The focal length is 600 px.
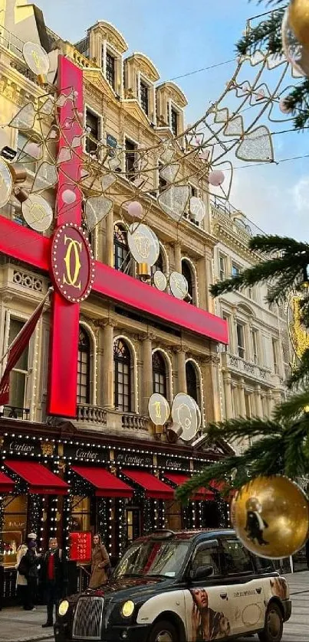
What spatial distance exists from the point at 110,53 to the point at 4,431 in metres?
17.9

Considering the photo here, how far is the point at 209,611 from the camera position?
27.2ft

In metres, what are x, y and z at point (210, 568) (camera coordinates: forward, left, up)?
(8.56, -0.81, -3.57)

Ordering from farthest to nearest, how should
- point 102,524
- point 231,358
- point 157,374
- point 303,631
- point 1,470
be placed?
point 231,358
point 157,374
point 102,524
point 1,470
point 303,631

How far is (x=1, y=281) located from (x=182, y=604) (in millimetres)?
12544

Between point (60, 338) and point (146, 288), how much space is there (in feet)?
18.1

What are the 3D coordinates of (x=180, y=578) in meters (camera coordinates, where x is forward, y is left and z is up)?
(8.30, -0.36, -3.59)

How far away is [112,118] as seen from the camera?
25.3 metres

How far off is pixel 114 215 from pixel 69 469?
34.8 ft

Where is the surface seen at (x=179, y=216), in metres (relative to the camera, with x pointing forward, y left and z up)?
(10.70, -0.46, 1.88)

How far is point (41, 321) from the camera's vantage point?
1930cm

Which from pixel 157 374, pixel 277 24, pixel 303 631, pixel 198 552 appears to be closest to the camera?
pixel 277 24

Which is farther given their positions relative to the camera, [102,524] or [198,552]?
[102,524]

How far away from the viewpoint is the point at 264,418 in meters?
3.16

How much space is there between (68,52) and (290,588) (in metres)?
20.8

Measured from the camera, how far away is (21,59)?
21031 millimetres

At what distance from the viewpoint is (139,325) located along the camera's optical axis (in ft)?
78.3

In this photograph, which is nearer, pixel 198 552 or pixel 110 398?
pixel 198 552

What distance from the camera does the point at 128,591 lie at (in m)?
7.80

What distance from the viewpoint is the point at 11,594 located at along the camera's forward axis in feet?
52.6

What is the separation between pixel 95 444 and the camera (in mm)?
19266

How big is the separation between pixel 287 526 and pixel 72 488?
16.8 metres

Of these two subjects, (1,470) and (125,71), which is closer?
(1,470)
